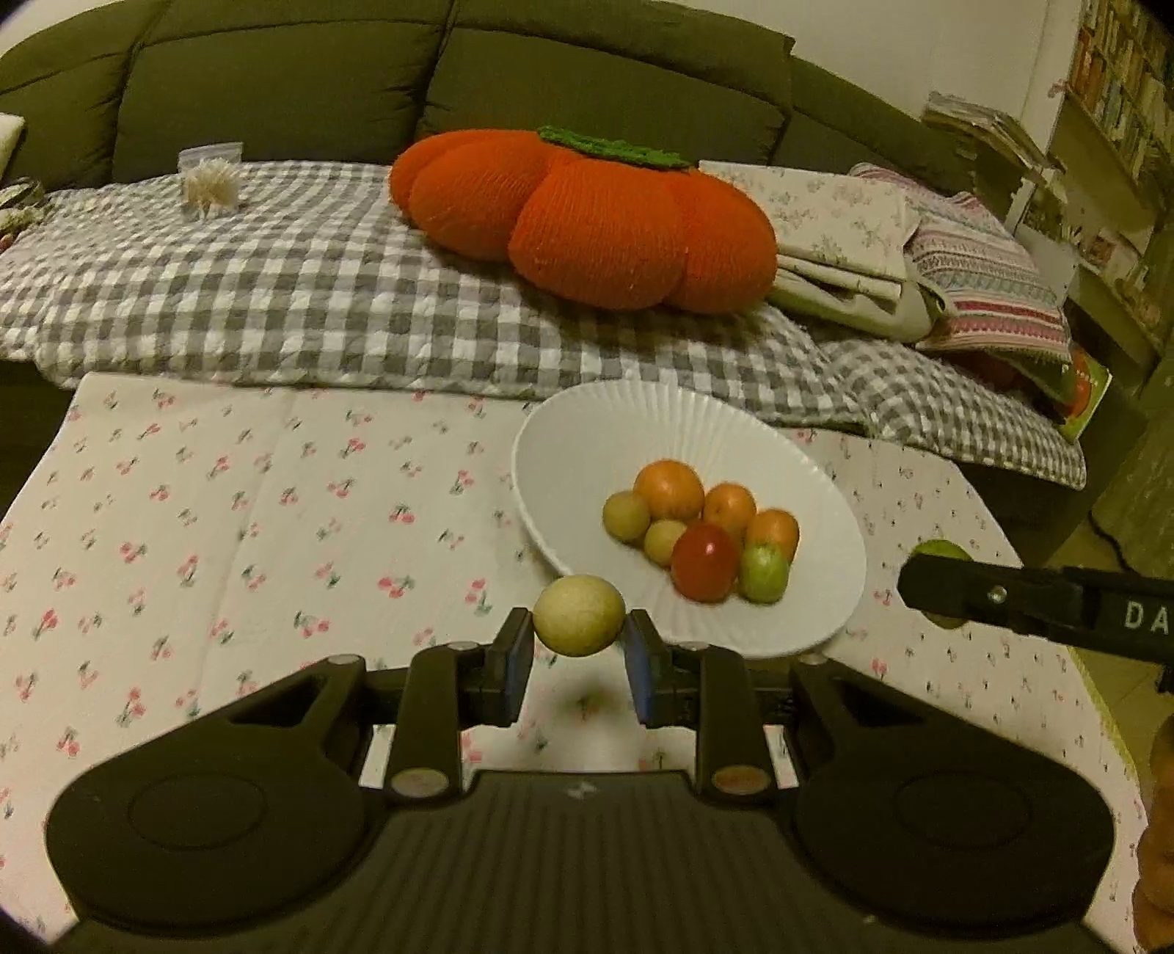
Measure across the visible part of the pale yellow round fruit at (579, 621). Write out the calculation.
Physical span ≈ 2.3 cm
Endpoints: (574, 575), (584, 655)
Span in pixels = √((584 − 574)² + (655 − 575)²) = 81 px
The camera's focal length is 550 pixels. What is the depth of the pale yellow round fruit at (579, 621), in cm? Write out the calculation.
Distance from the camera = focal length × physical span / span in pixels = 550 × 2.3 / 81 = 15.6 cm
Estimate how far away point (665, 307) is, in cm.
44.9
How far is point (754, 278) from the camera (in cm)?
41.1
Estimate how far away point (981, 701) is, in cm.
27.1
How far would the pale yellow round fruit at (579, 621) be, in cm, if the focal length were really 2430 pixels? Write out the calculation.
Distance from the camera = focal length × physical span / span in pixels = 2430 × 2.3 / 81 = 69.0 cm
